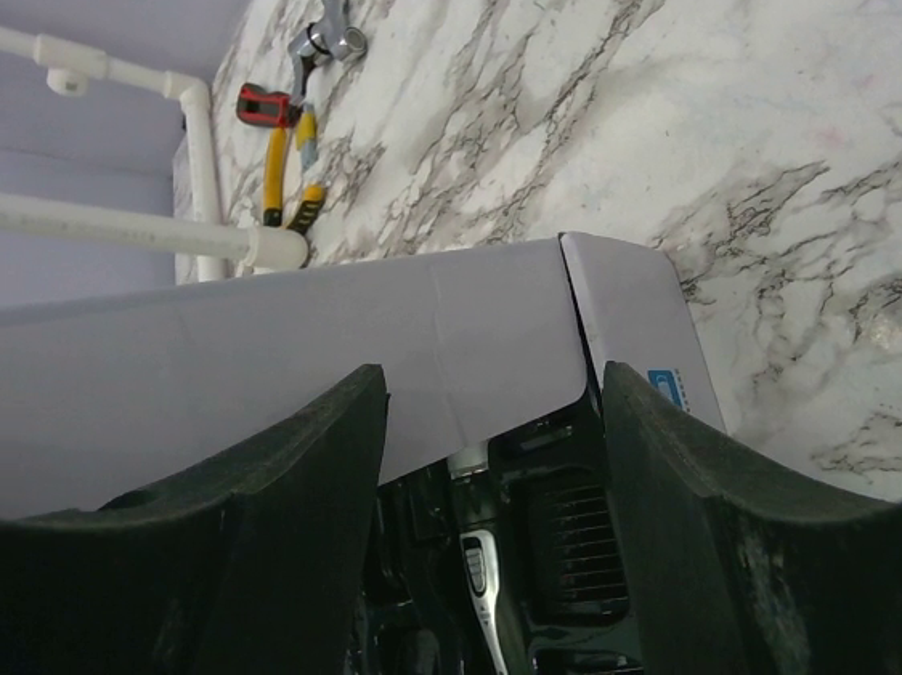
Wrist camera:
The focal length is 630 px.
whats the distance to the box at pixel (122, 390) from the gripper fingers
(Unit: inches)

3.0 in

